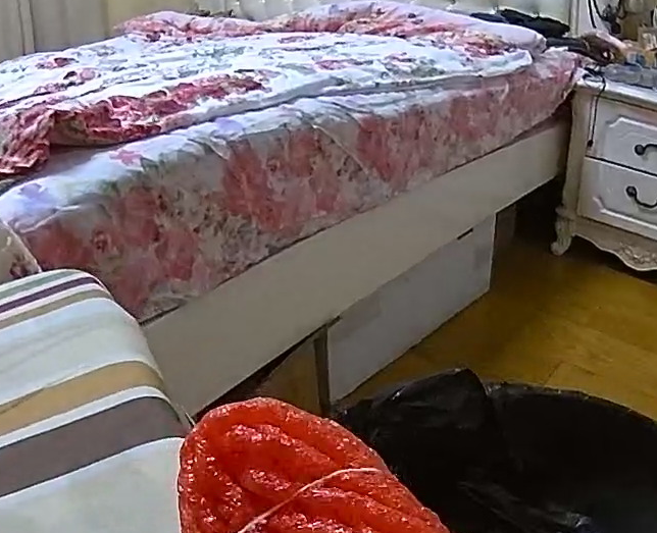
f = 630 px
What distance is point 414,60 from the camera at?
[A] 0.84 m
[B] 1.21 m
B
i need the depth for point 89,29
[A] 0.68 m
[B] 1.42 m
[C] 2.97 m
C
Camera distance of point 359,389?
[A] 7.11 m
[B] 1.26 m
[C] 2.25 m
[D] 4.00 m
B
